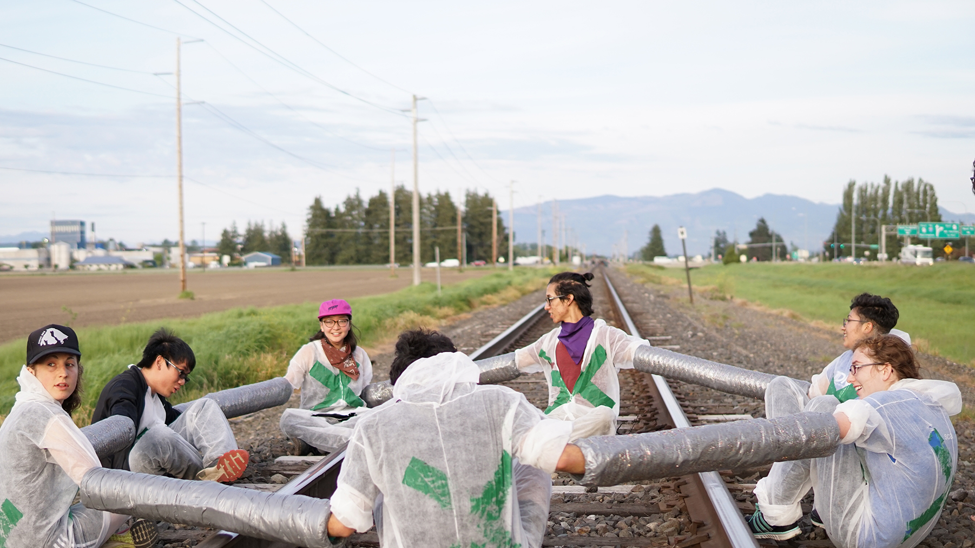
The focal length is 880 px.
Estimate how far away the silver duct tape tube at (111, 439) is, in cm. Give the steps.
Edge pixels: (89, 441), (134, 424)
Real size ≈ 26.2 cm
Size in the image = √((134 − 89)² + (441 − 424)²) = 48 px
Distance from the camera = focal length × real size ÷ size in the image = 880 × 26.2 ÷ 48 = 480.3 cm
